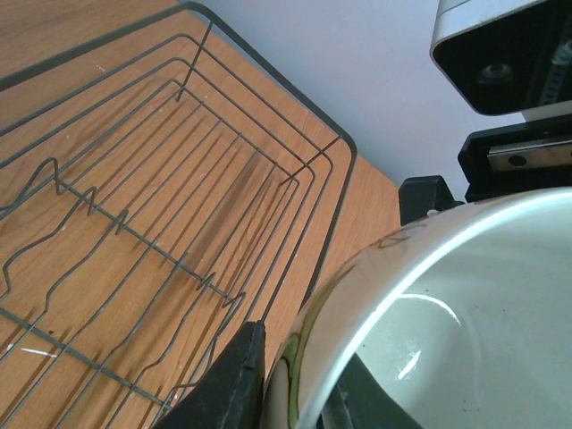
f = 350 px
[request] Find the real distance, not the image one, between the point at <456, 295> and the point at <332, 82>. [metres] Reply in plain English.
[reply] The distance of the point at <456, 295> from the point at <332, 82> is about 0.547 m.
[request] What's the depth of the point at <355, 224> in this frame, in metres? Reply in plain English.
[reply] The point at <355, 224> has a depth from the camera of 0.538 m.
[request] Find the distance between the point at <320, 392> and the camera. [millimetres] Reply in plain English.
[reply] The range from the camera to the point at <320, 392> is 60 mm.
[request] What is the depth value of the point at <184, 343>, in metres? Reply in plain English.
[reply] The point at <184, 343> has a depth from the camera of 0.325 m.
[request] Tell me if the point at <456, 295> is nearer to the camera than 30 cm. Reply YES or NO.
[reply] YES
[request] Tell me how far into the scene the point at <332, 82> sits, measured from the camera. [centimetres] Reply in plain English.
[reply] From where the picture was taken, the point at <332, 82> is about 60.6 cm away.
